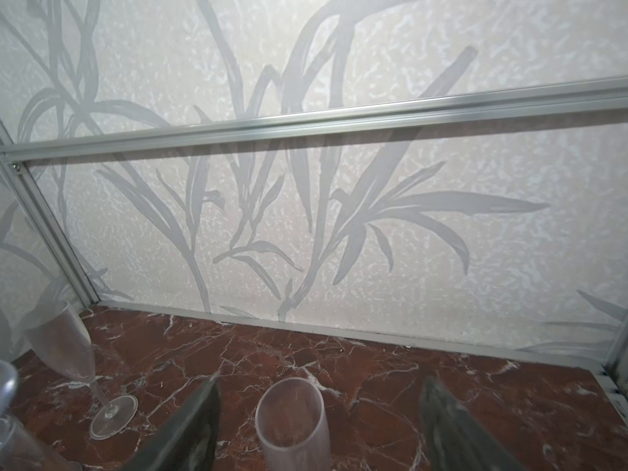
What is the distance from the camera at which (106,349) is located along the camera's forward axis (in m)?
0.586

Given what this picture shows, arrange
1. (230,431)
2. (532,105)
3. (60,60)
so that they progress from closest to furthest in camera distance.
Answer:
(532,105) < (230,431) < (60,60)

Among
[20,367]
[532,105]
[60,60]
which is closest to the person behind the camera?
[532,105]

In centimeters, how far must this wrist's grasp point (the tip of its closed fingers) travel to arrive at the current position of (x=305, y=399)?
15.4

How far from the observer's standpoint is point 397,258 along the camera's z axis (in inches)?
18.90

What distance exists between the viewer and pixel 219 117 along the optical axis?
462 mm

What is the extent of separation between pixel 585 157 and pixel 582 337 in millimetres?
291

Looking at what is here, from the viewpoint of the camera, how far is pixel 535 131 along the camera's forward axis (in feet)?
1.137

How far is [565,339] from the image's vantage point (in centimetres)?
45.1

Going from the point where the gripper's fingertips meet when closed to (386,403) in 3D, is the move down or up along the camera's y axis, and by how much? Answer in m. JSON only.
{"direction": "down", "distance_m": 0.195}

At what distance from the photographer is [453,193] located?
0.408m

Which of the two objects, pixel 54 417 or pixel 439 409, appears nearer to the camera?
pixel 439 409

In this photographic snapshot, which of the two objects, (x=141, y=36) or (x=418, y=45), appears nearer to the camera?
(x=418, y=45)

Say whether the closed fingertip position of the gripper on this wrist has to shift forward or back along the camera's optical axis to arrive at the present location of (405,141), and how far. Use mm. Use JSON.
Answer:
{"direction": "forward", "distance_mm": 303}

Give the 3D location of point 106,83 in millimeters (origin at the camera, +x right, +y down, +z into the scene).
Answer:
(-379, -261, 490)

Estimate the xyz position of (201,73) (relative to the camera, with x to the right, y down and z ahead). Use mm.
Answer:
(-183, -248, 437)

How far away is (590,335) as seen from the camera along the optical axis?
436 millimetres

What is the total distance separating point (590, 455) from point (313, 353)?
39.6cm

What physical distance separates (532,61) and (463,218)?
200 millimetres

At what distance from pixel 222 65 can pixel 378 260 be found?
1.325 feet

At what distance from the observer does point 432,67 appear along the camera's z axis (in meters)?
0.350

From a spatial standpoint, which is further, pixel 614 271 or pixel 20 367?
pixel 20 367

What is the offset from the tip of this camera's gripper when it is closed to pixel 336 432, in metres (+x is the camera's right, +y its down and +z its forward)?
(0.033, 0.218, 0.289)

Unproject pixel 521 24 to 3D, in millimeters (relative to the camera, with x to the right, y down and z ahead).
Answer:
(243, -230, 309)

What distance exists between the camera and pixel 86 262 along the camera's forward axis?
0.733 metres

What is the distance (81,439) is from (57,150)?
51.7 centimetres

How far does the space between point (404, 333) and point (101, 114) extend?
72.5 centimetres
